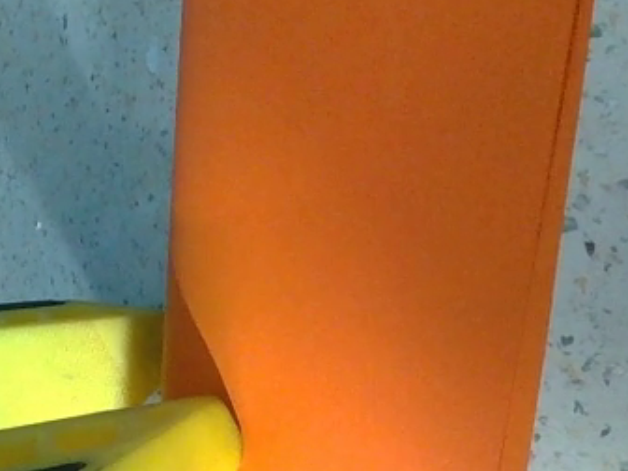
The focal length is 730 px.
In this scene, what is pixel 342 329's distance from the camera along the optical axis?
143mm

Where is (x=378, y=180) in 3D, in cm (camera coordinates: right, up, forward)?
(1.2, 1.0, 13.8)

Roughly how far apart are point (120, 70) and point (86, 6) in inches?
1.30

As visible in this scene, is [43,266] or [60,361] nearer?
[60,361]

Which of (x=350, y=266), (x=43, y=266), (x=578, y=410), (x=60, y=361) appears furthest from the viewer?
(x=43, y=266)

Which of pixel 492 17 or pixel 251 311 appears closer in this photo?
pixel 492 17

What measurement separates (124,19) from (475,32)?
0.478ft

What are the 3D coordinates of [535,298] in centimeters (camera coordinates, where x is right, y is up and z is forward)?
(3.9, -1.1, 12.4)

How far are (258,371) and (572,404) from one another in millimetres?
65

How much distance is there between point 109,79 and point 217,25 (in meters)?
0.104

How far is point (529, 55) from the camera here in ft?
0.400

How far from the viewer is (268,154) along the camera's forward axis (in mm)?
151

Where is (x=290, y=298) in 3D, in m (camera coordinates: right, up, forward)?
(-0.004, -0.013, 0.149)

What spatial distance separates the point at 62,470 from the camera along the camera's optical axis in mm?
125

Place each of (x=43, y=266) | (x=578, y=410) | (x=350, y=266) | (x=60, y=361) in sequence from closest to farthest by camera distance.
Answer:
(x=578, y=410)
(x=350, y=266)
(x=60, y=361)
(x=43, y=266)

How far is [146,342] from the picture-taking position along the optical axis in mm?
213

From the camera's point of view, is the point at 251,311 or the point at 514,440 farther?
the point at 251,311

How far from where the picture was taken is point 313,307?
147 millimetres

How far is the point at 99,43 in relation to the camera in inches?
9.98

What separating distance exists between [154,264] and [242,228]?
83 millimetres

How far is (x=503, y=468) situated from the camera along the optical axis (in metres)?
0.129

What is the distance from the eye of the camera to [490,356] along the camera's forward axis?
0.421ft
